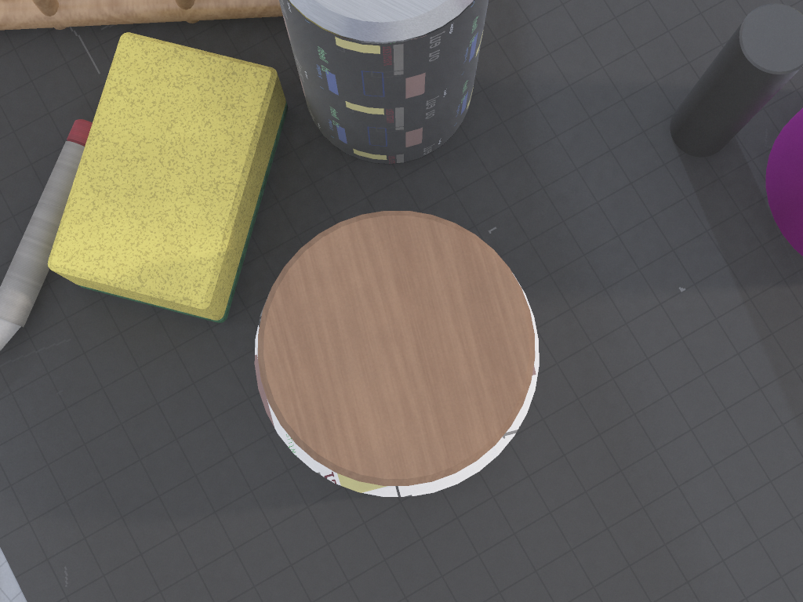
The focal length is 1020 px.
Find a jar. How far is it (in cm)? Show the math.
Location: (396, 353)
Endpoints: (397, 211), (397, 496)
Apparent span = 496 − 211 = 285 px
Physical span ≈ 8.5 cm
Depth = focal length × physical span ÷ apparent span = 1020 × 8.5 ÷ 285 = 30.4 cm
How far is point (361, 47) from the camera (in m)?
0.287
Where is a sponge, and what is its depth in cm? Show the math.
Location: (171, 178)
Endpoints: (84, 150), (260, 201)
Apparent span = √((260 − 84)² + (201 − 150)²) = 183 px
Physical span ≈ 6.6 cm
Depth = focal length × physical span ÷ apparent span = 1020 × 6.6 ÷ 183 = 36.8 cm
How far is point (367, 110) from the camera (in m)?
0.337
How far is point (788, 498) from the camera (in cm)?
37.7
